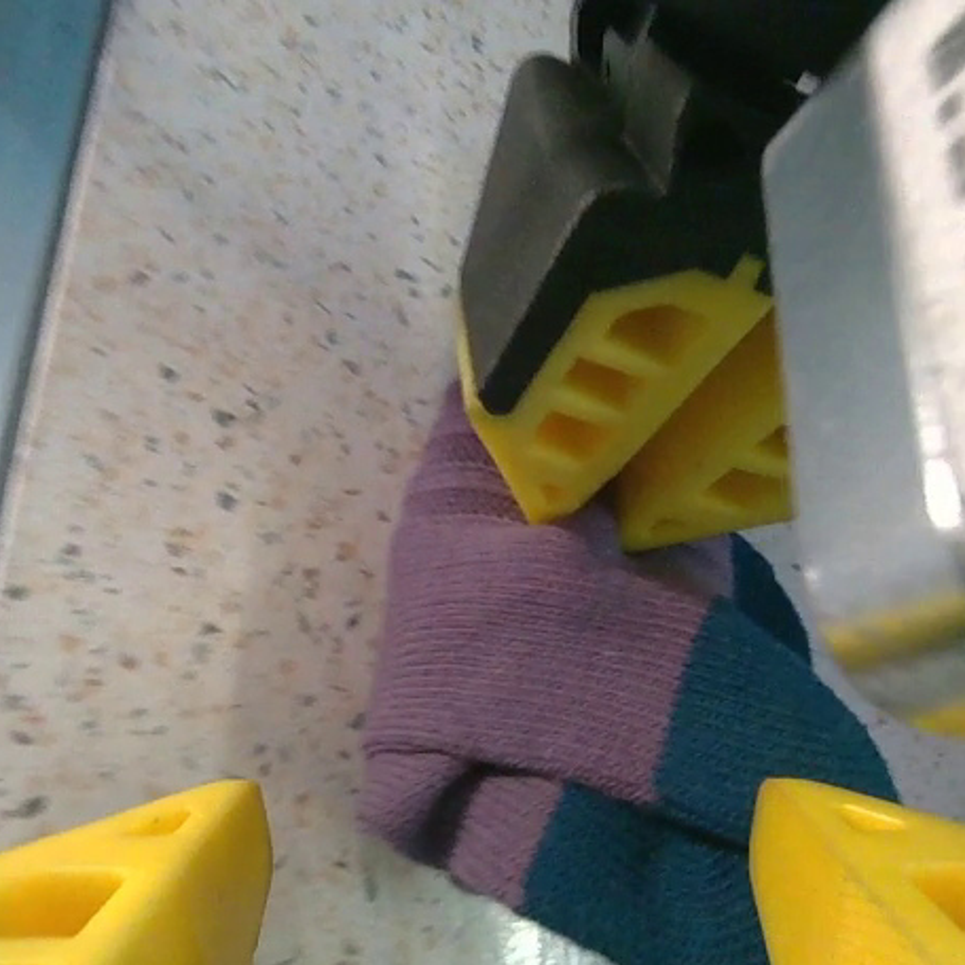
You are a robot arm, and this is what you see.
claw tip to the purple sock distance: 28 millimeters
